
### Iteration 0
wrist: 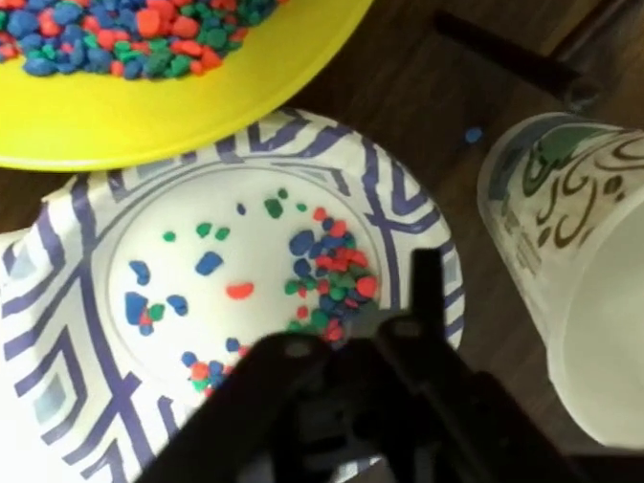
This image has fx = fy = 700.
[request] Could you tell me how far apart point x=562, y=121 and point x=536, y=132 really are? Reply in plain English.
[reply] From point x=562, y=121 to point x=536, y=132 it is 1.2 centimetres.
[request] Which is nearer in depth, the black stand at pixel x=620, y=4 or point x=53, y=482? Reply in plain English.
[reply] Comparing the black stand at pixel x=620, y=4 and point x=53, y=482, the smaller distance from the camera belongs to the black stand at pixel x=620, y=4.
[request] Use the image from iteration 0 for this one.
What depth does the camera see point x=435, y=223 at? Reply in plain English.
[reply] The camera depth at point x=435, y=223 is 23.4 centimetres.
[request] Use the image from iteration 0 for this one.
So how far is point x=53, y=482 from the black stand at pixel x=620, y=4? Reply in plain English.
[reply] The distance separating point x=53, y=482 and the black stand at pixel x=620, y=4 is roughly 25.4 centimetres.

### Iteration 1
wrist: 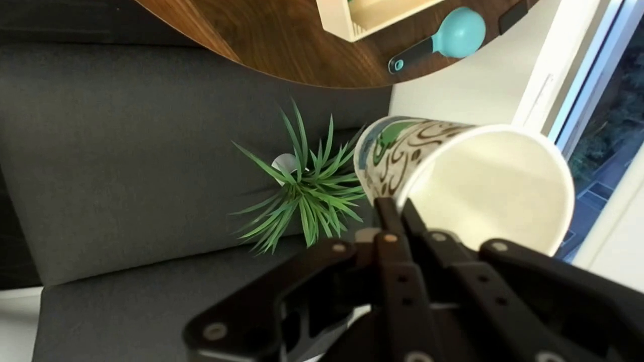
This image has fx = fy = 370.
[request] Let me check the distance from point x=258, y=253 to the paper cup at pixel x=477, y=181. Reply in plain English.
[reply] The segment joining point x=258, y=253 and the paper cup at pixel x=477, y=181 has a length of 123.5 centimetres.
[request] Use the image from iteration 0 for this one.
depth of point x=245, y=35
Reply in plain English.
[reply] In camera coordinates, point x=245, y=35 has a depth of 21.1 centimetres.

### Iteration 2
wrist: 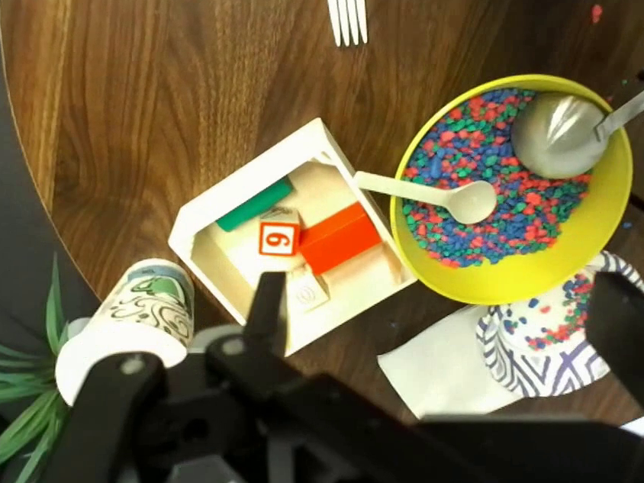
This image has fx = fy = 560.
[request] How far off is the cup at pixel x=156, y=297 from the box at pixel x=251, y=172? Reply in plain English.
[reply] Measured point to point, the box at pixel x=251, y=172 and the cup at pixel x=156, y=297 are 11.2 centimetres apart.
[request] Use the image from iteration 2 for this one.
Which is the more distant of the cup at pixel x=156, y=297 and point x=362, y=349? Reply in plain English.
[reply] Given the cup at pixel x=156, y=297 and point x=362, y=349, the farther one from the lens is point x=362, y=349.
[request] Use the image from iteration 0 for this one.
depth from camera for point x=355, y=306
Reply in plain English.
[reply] Measured from the camera, point x=355, y=306 is 27.8 centimetres away.
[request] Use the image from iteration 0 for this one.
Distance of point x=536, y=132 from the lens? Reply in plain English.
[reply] The camera sees point x=536, y=132 at a depth of 24.0 centimetres.
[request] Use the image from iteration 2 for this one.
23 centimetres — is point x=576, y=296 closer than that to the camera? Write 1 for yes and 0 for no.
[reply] 0
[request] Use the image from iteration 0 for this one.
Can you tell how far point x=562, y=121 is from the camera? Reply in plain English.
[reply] From the lens, point x=562, y=121 is about 24.3 centimetres away.
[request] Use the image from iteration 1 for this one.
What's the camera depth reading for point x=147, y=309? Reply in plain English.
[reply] Relative to the camera, point x=147, y=309 sits at a depth of 117.3 centimetres.
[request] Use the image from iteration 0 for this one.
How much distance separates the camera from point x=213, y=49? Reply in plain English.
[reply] By my estimate, point x=213, y=49 is 20.8 centimetres from the camera.
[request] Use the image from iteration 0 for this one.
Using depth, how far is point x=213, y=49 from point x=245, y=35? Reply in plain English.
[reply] Going straight from point x=213, y=49 to point x=245, y=35 covers 1.0 centimetres.
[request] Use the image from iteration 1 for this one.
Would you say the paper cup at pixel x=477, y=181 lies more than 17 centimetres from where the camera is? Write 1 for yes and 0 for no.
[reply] 1
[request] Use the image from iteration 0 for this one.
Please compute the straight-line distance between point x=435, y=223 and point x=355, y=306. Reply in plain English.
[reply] The straight-line distance between point x=435, y=223 and point x=355, y=306 is 6.0 centimetres.
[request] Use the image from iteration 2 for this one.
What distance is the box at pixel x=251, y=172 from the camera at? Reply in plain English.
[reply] Along the camera's viewing axis, the box at pixel x=251, y=172 is 40.9 centimetres out.
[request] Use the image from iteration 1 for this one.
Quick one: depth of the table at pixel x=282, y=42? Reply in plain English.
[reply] From where the picture was taken, the table at pixel x=282, y=42 is about 39.0 centimetres away.
